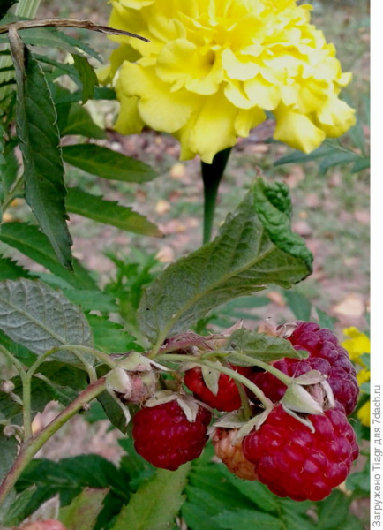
[request] Length of the red raspberry near (x=302, y=453) (longest side)?
[A] 5 mm
[B] 45 mm
[C] 21 mm
[D] 10 mm
[reply] [C] 21 mm
[request] Looking at the picture, what's the actual width of the flower stem near (x=212, y=188)?
[reply] 4 mm
[request] In this image, which is closer: the ripe raspberry cluster near (x=276, y=435) or the flower stem near (x=212, y=188)?
[A] the ripe raspberry cluster
[B] the flower stem
[reply] [A] the ripe raspberry cluster
